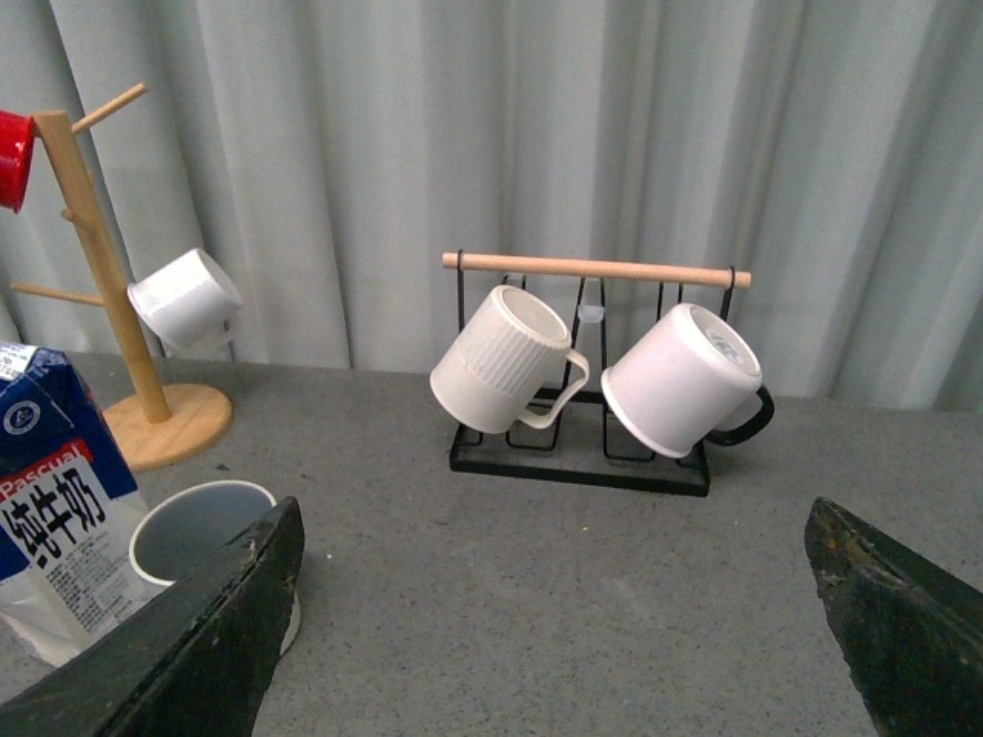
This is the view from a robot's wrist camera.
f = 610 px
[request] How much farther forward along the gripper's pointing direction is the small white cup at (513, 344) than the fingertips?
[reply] 13.0in
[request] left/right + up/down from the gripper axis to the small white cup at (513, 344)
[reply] right: 0.3in / down: 5.5in
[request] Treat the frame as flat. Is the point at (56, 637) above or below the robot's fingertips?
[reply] below
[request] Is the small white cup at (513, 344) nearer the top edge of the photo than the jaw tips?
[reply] yes
